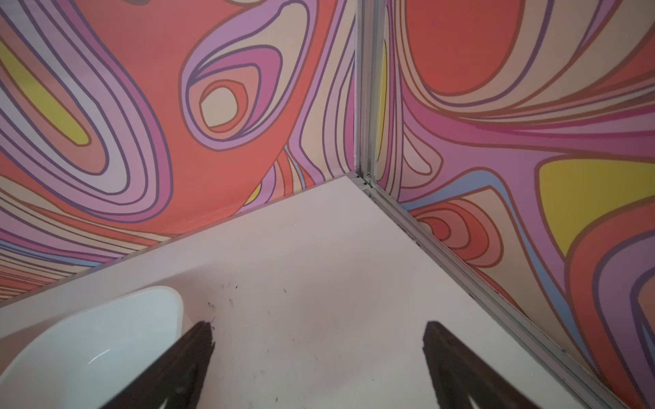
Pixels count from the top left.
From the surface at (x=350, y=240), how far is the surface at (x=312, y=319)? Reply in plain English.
The segment joining the surface at (x=350, y=240) and the surface at (x=312, y=319) has a length of 130 millimeters.
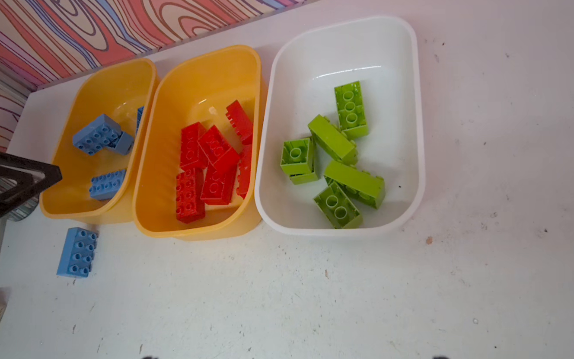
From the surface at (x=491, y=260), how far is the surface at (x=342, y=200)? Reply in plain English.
The segment joining the surface at (x=491, y=260) and the surface at (x=342, y=200) has a length of 151 millimeters.
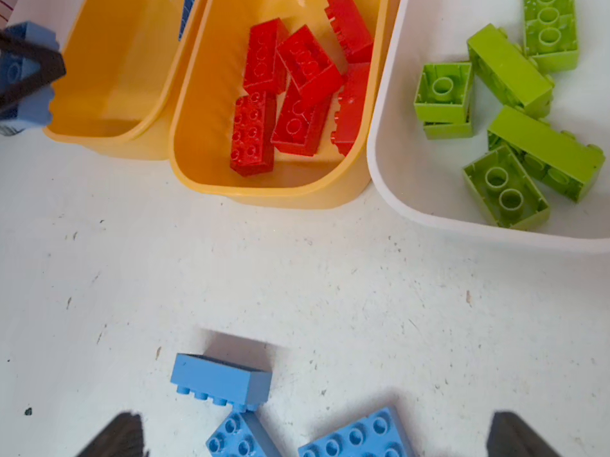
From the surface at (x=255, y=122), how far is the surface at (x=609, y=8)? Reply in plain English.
The segment joining the surface at (x=255, y=122) and the surface at (x=609, y=8) has a length of 272 millimeters.
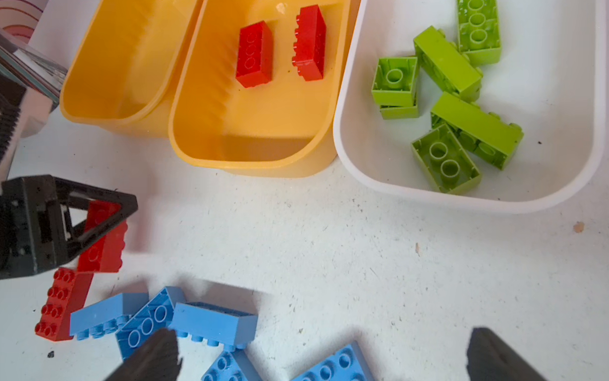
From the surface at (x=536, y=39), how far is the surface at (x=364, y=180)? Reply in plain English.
The segment joining the surface at (x=536, y=39) and the surface at (x=364, y=180) has a length of 196 millimeters.
